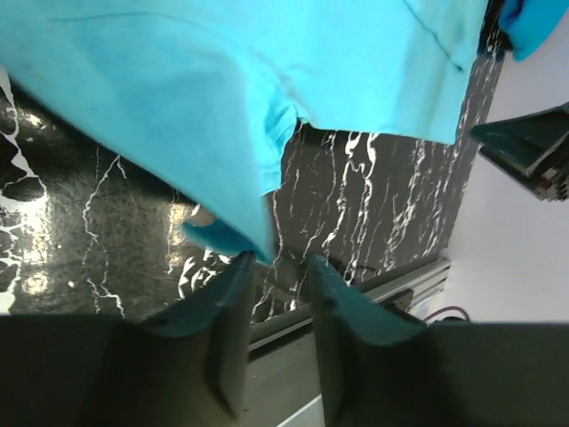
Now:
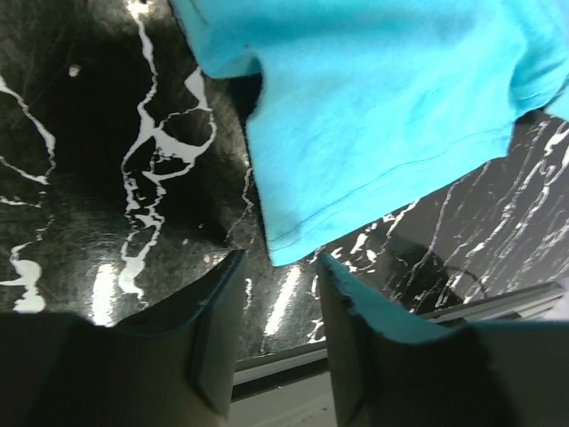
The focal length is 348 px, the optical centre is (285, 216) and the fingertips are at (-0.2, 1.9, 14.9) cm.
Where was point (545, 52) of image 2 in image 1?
[276, 102]
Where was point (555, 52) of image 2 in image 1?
[280, 101]
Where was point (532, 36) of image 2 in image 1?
[266, 93]
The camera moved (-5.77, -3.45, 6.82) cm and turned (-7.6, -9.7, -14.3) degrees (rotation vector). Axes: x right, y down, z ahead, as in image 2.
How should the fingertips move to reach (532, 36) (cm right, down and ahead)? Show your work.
In image 1: (266, 93)
Lens distortion: small
With the camera's turn undone = (266, 93) rotated by (7.6, 9.7, 14.3) degrees = (365, 43)
Parallax in x = 365 − 532 = -167 px
Pixels from centre = 365 − 285 = 80 px
Depth = (focal length × move right − pixels from centre × move ahead) ÷ parallax = (348 × (-5.77) − 80 × 6.82) ÷ (-167) = (-2007.96 − 545.6) ÷ (-167) = -2553.56 ÷ (-167) = 15.3 cm
Right of the camera ≈ 11.0 cm
Down from the camera ≈ -8.0 cm
Offset = (right, down, depth) − fingertips = (11.0, -8.0, 15.3) − (-0.2, 1.9, 14.9) = (11.2, -9.9, 0.4) cm
Between the fingers? no
